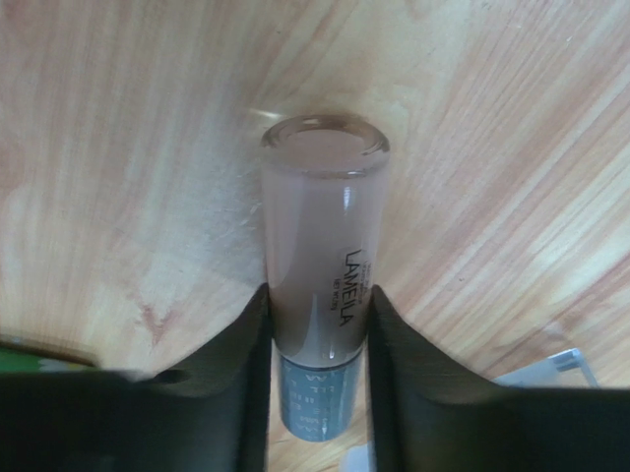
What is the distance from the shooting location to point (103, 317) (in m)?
0.166

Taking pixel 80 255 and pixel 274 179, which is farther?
pixel 80 255

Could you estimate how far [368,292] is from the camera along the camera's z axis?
0.400 feet

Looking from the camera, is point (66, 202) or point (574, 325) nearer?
point (66, 202)

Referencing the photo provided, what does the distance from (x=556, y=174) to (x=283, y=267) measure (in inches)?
3.33

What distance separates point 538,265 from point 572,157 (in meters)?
0.041

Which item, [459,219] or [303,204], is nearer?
[303,204]

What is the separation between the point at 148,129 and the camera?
0.119 m

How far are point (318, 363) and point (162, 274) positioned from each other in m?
0.065

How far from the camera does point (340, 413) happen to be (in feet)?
0.458

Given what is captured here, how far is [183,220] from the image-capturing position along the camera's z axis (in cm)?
13.7

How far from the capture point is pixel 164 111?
0.379 ft

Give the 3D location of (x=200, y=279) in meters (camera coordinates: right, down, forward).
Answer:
(-0.041, 0.016, 0.152)

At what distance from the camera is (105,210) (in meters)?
0.136

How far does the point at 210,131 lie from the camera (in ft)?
0.388

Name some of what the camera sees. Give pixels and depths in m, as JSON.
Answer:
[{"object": "glossy pinkish cylindrical bottle", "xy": [325, 197], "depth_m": 0.096}, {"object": "grainy wooden table", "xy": [48, 147], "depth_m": 0.123}]

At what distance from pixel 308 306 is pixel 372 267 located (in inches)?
0.81

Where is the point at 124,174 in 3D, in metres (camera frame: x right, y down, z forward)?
(-0.057, -0.018, 0.128)
